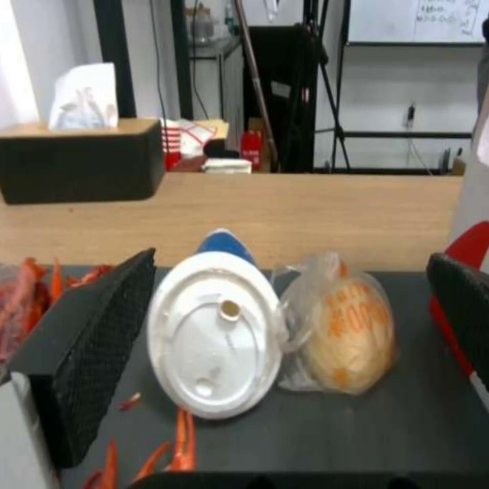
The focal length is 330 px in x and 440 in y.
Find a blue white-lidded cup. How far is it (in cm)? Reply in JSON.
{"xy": [214, 343], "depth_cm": 20.7}
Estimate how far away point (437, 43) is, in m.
2.21
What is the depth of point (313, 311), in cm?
24.9
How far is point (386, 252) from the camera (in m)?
0.39
